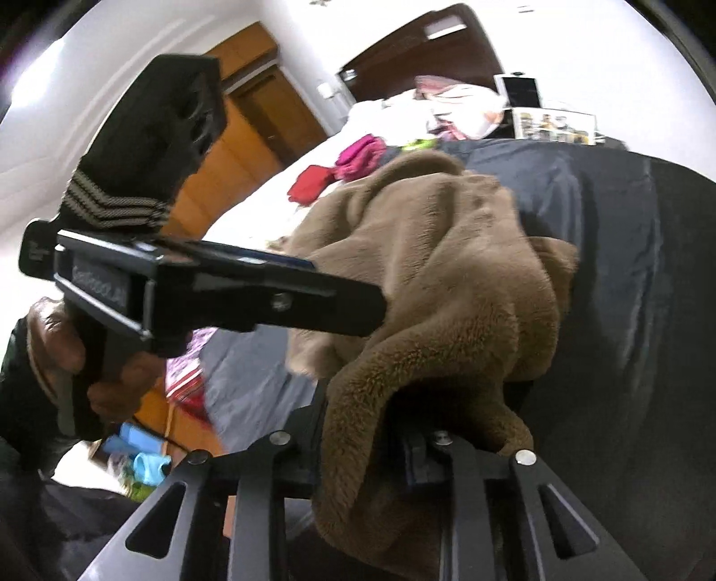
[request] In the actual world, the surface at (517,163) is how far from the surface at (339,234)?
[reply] 34.5 centimetres or so.
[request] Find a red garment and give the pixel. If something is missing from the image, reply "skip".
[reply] (309,183)
